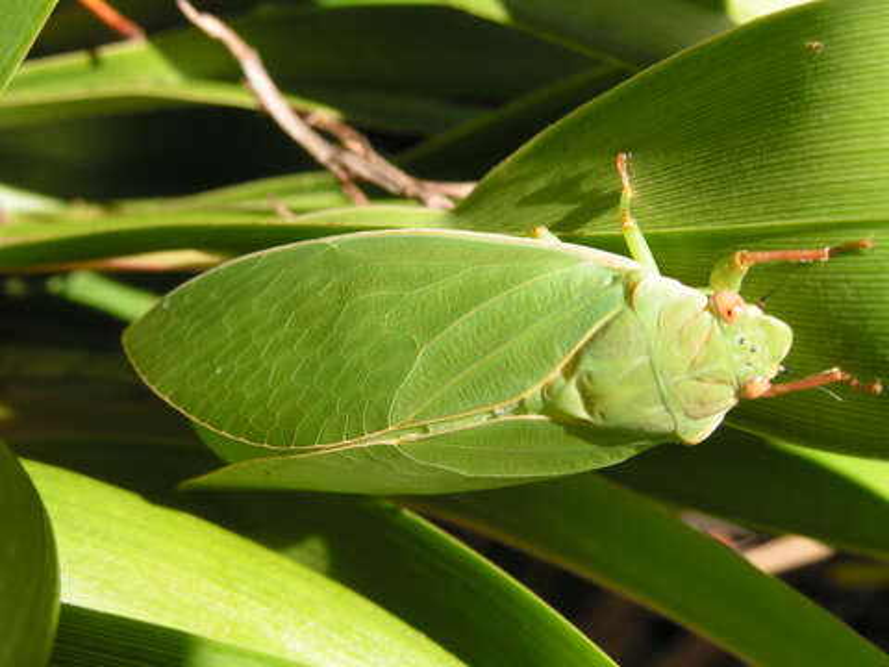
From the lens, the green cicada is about 97 mm away.
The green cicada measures 18 mm across.
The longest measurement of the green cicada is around 52 mm.
